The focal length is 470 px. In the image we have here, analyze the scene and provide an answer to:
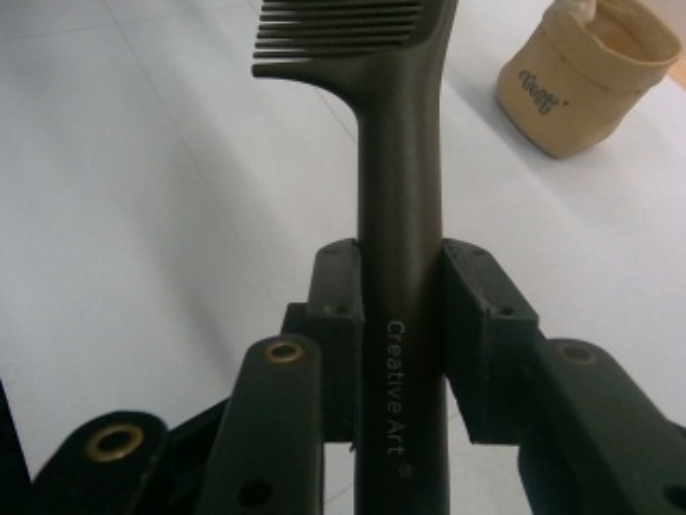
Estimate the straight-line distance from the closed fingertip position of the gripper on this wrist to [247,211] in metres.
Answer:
0.15

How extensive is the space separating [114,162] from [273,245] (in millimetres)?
95

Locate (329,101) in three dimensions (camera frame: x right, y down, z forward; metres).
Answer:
(-0.009, -0.099, 0.298)

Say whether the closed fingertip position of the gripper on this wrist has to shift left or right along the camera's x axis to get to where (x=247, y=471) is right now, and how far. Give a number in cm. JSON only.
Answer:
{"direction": "left", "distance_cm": 2.2}

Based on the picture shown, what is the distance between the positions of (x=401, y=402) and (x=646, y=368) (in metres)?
0.22

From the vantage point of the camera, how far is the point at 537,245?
267mm

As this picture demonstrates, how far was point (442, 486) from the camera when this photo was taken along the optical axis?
0.08 metres

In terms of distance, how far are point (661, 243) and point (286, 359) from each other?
0.30 meters

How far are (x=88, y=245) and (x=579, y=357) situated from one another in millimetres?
217

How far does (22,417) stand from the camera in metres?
0.18

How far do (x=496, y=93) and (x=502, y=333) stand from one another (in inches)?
11.53

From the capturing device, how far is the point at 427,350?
8.6 centimetres

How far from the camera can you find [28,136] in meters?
0.24

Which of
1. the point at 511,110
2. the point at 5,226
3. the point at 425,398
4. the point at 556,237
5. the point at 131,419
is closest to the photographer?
the point at 131,419

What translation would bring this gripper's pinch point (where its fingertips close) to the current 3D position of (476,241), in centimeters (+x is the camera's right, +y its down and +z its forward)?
(6.3, -1.5, 14.9)

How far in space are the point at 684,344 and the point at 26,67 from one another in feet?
1.31

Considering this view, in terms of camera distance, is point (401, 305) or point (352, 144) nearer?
point (401, 305)

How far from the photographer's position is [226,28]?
317 mm

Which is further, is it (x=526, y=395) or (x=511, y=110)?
(x=511, y=110)

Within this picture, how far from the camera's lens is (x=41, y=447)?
0.18 metres

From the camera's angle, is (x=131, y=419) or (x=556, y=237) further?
(x=556, y=237)

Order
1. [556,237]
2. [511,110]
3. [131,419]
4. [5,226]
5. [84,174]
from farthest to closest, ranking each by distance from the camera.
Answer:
[511,110] → [556,237] → [84,174] → [5,226] → [131,419]

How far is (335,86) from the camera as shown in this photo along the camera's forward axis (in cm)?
9.2

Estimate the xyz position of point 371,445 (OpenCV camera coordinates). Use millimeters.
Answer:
(5, 33, 82)

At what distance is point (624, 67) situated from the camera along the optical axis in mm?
245

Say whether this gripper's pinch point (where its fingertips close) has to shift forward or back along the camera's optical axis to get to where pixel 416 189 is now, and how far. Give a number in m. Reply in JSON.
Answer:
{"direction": "back", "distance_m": 0.025}

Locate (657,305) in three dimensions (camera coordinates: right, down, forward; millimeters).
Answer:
(179, 28, 259)
